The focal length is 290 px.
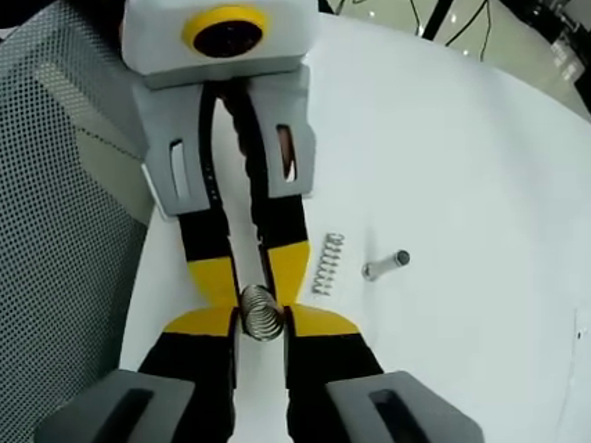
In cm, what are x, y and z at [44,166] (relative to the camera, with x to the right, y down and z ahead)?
(-16.6, -3.1, 14.1)

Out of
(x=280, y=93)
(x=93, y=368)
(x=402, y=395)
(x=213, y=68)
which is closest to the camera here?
(x=402, y=395)

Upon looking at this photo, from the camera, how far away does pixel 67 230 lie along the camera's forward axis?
0.169 m

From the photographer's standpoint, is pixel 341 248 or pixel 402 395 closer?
pixel 402 395

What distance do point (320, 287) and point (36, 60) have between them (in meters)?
0.266

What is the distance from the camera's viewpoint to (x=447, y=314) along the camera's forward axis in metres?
0.242

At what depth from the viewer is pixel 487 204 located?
0.968ft

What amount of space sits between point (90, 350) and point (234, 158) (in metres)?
0.223

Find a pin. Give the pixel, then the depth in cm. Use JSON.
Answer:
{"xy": [385, 263], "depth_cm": 20.7}

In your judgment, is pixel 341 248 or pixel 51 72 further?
pixel 341 248

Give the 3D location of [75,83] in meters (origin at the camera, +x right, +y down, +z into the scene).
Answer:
(-0.153, -0.094, 0.146)

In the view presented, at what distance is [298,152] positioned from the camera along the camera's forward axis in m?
0.139

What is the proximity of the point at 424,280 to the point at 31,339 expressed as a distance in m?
0.324

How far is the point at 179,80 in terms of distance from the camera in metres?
0.110

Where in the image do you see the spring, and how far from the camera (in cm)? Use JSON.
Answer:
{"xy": [262, 314], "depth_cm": 12.1}

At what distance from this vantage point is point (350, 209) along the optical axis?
0.262 m

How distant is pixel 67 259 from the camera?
16.9 centimetres

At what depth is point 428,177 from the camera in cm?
29.1

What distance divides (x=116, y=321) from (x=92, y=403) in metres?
0.224
